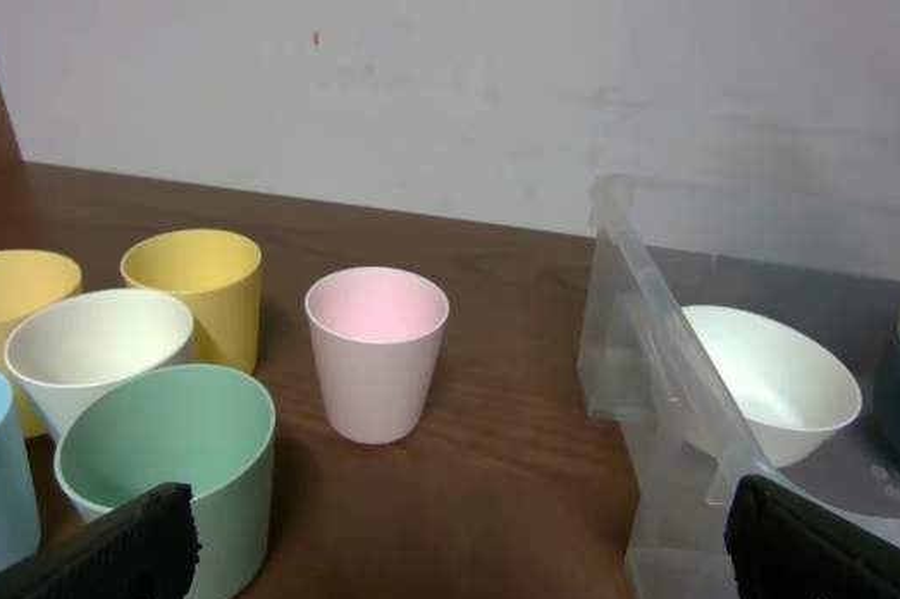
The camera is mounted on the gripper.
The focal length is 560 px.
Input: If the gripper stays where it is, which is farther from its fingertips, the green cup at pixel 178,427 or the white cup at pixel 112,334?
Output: the white cup
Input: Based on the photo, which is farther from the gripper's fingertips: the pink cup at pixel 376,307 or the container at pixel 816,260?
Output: the container
